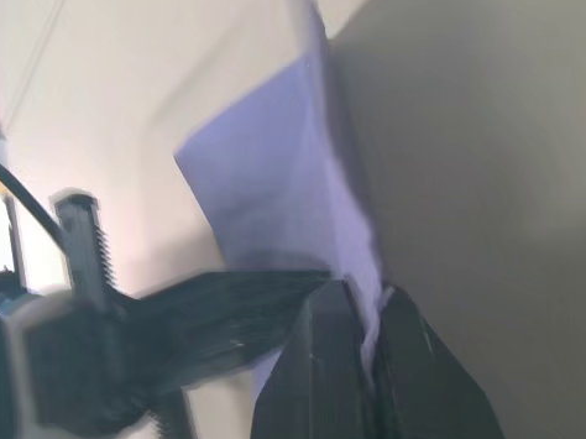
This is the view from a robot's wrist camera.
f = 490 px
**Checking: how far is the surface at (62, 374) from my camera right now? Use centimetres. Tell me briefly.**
It's about 14.8cm away.

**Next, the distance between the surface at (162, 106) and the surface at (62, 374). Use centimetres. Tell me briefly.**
They're about 13.5cm apart.

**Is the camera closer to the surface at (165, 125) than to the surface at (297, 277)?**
no

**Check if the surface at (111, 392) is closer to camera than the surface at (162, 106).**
yes

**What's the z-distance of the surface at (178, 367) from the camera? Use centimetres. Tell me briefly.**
Approximately 15.0cm.

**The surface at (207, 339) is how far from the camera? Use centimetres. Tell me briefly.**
Somewhere near 14.6cm.

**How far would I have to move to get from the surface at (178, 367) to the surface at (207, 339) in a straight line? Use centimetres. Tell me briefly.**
Looks like 1.4cm.

